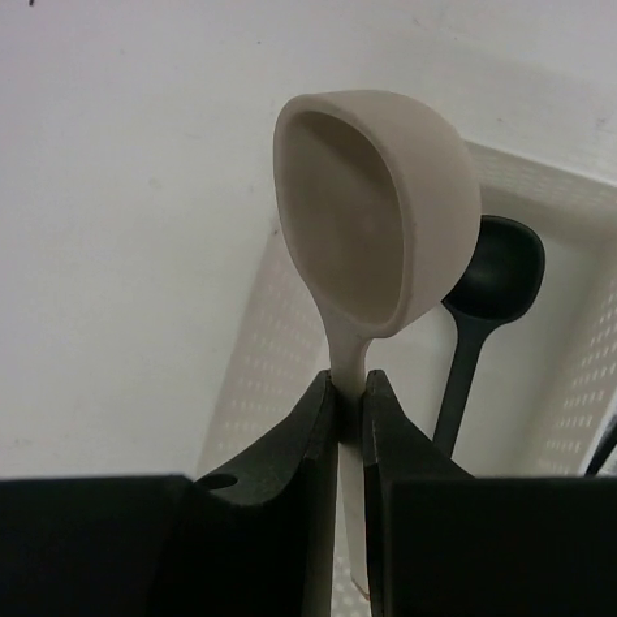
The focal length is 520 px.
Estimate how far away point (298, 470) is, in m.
0.08
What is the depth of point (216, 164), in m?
0.28
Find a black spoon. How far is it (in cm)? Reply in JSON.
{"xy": [496, 289], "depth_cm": 21.8}
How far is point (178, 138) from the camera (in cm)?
28.2
